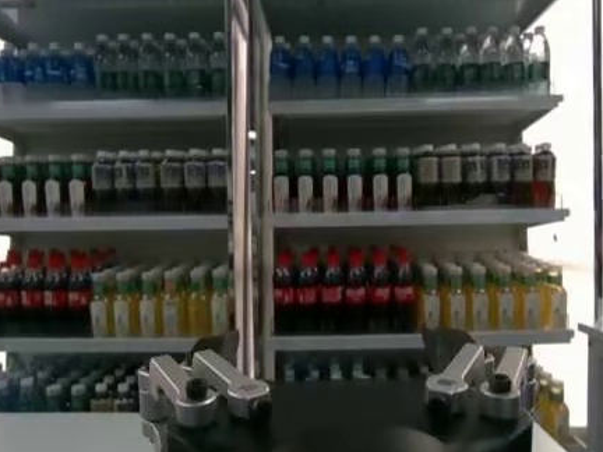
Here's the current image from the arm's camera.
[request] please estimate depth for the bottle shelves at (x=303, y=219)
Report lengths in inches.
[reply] The bottle shelves at (x=303, y=219) sits about 53.3 in away.
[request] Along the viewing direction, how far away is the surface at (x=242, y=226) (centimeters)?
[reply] Estimated at 124.2 cm.
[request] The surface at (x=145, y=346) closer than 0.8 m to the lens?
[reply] no
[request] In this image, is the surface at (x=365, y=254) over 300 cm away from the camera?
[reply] no
